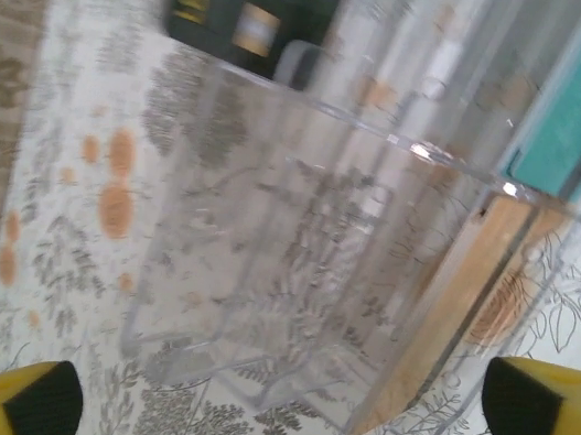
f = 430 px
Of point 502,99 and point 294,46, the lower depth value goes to point 294,46.
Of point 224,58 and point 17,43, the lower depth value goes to point 224,58.
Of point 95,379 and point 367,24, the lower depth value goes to point 367,24.
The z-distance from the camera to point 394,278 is 19.4 cm.
